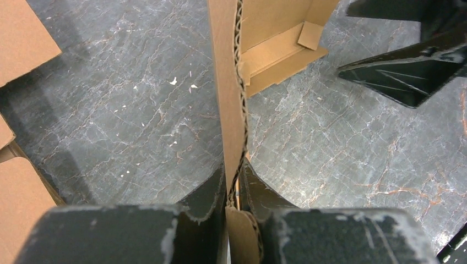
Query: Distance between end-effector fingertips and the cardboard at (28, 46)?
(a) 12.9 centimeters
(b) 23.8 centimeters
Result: b
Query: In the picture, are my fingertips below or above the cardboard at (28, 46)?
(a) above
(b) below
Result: b
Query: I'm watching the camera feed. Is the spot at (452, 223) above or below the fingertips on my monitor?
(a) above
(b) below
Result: b
